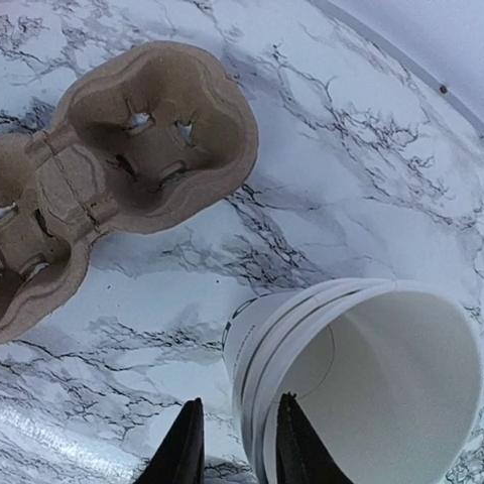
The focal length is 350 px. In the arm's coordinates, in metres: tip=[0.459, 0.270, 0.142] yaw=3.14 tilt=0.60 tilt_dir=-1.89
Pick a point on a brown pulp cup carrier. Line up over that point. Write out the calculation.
Brown pulp cup carrier: pixel (149, 140)
Spot straight below the gripper: (240, 415)
Gap right in the picture ~ -0.032 m
Gap up in the picture ~ 0.131 m
Picture right, in the arm's axes = (cos(yaw), sin(yaw)) = (cos(3.14), sin(3.14)) = (-1.000, 0.002)
Picture up, in the arm's axes = (-sin(yaw), cos(yaw)) = (-0.002, -1.000)
Move = gap right * picture right + gap up * picture up = -0.032 * (-1.000, 0.002) + 0.131 * (-0.002, -1.000) = (0.032, -0.131) m
Goal = tip + move = (0.459, 0.270) + (0.032, -0.131) = (0.491, 0.139) m
Distance to move = sqrt(0.032**2 + (-0.131)**2) = 0.135 m
Already lined up (within 0.02 m)? 0.135 >= 0.02, so no
